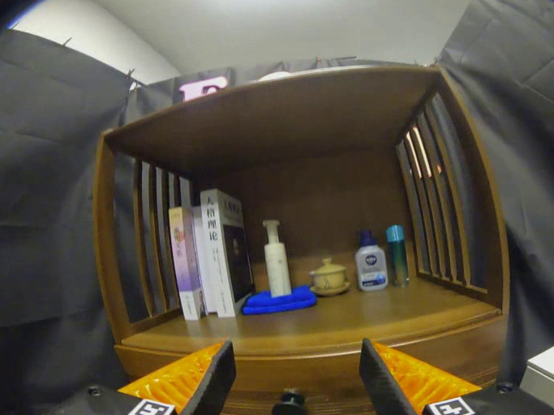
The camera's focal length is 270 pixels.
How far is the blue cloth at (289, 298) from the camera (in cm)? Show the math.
Physical size ~ 13.0 cm
Edge pixels: (244, 305), (315, 295)
Size in the image = sqrt((315 - 244)**2 + (305 - 295)**2) = 72 px
Distance from the camera = focal length * physical size / size in the image = 270 * 13.0 / 72 = 48.8 cm
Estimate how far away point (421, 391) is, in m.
0.084
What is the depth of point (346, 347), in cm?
26.8
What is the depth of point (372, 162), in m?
0.622
